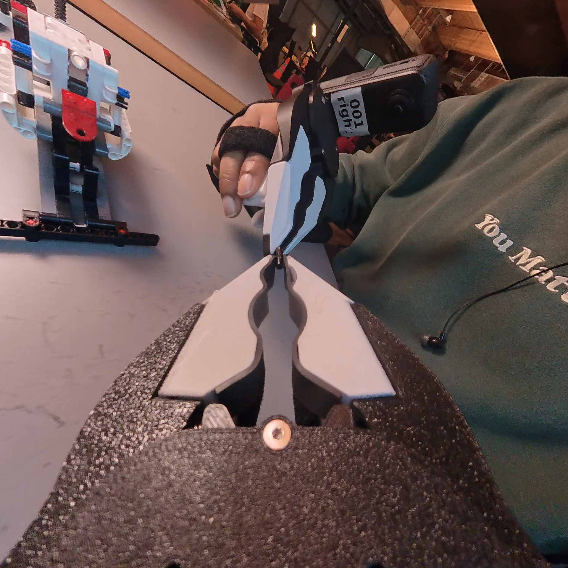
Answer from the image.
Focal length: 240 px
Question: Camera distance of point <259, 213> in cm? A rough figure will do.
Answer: 21 centimeters.

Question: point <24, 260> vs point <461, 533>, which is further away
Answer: Point <24, 260>.

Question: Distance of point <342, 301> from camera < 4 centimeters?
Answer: No.

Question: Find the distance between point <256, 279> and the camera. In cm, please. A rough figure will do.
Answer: 11 centimeters.

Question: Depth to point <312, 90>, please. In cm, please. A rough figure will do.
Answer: 19 centimeters.

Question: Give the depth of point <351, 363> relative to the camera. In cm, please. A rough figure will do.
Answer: 7 centimeters.

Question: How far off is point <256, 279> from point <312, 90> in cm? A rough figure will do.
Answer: 17 centimeters.

